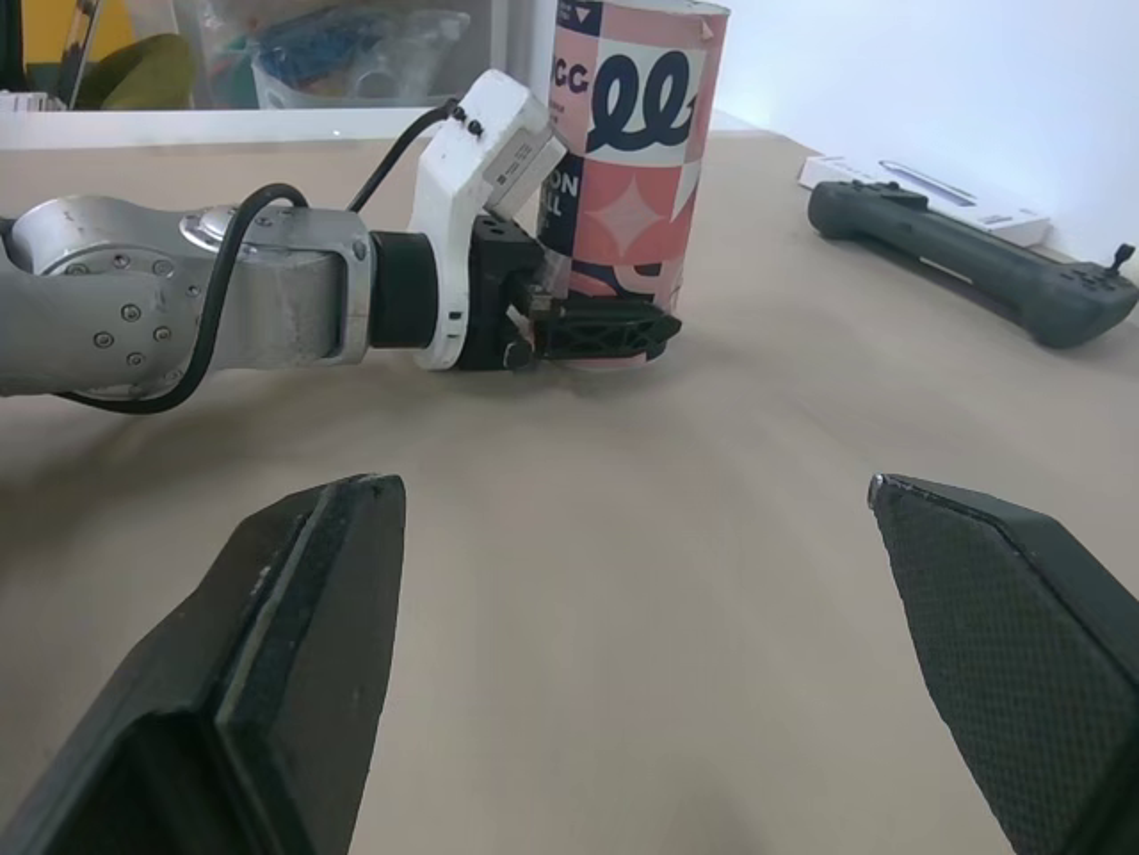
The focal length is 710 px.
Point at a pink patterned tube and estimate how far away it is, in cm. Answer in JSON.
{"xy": [634, 61], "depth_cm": 25.8}
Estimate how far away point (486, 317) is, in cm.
29.8
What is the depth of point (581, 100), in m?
0.270
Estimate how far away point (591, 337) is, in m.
0.304
